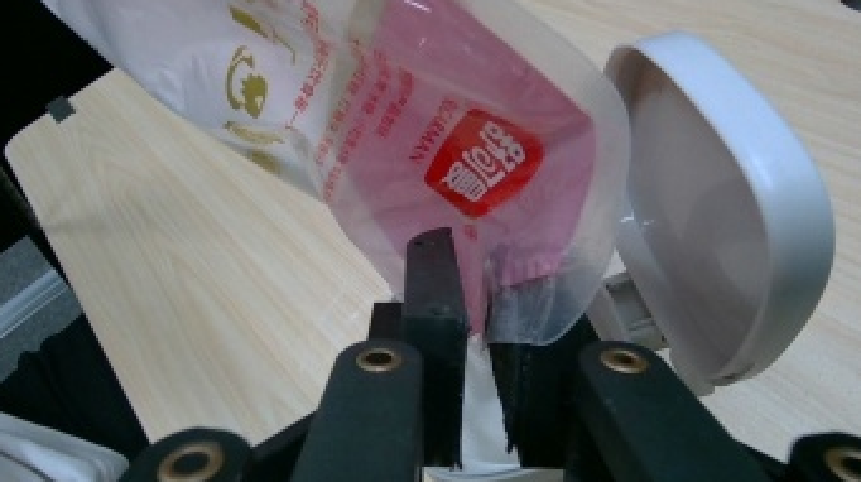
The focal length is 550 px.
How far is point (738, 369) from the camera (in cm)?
12.3
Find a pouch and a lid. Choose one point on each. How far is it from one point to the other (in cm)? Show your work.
Pouch: pixel (395, 127), depth ≈ 10.7 cm
Lid: pixel (723, 213), depth ≈ 11.2 cm
Gap in the image plane ≈ 6.9 cm
Depth gap = 11.2 - 10.7 = 0.5 cm
Straight-line distance = √(gap in the image plane² + depth gap²) = √(6.9² + 0.5²) = 6.9 cm
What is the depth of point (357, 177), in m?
0.12
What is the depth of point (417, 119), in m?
0.10
